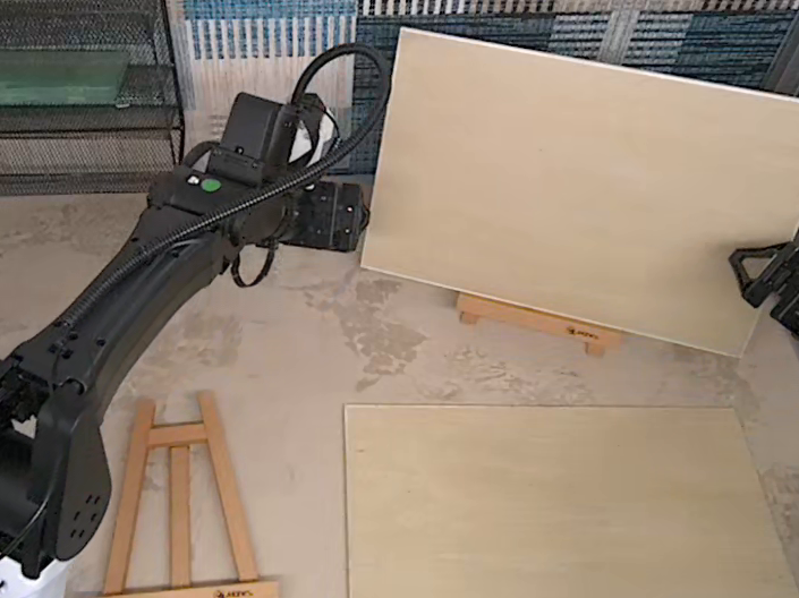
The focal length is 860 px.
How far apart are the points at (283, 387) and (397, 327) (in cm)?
16.5
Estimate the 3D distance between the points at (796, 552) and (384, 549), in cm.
42.2
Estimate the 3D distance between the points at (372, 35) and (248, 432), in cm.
52.0
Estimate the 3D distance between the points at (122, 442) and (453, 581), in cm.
38.7
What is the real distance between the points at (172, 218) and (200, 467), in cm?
39.7
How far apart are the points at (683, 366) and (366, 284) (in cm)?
39.9
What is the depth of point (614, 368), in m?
1.037
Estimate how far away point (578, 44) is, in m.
1.112
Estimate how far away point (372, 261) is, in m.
1.060
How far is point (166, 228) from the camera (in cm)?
64.5
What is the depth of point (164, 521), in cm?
91.7
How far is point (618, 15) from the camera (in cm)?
108.3
